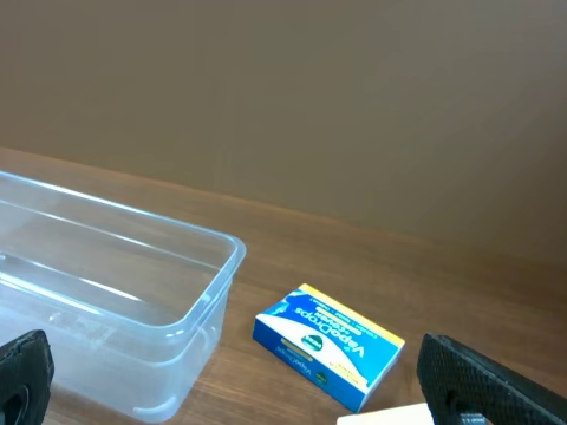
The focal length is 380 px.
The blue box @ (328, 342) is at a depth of 33cm.
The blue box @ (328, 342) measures 11cm across.
